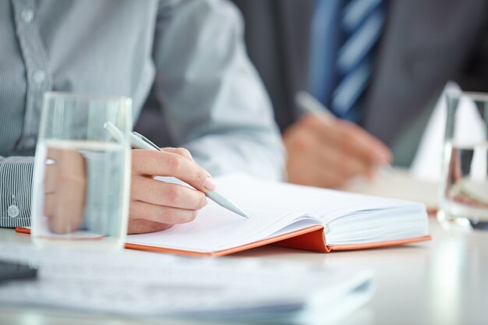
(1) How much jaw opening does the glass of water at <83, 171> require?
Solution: 6.5 cm.
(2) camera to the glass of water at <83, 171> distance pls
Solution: 79.2 cm.
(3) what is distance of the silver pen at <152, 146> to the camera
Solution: 92.2 cm.
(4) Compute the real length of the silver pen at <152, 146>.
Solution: 13.4 cm.
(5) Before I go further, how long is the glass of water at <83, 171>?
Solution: 10.4 cm.
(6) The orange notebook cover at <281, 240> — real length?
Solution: 33.6 cm.
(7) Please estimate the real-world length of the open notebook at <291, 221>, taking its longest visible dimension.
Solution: 33.5 cm.
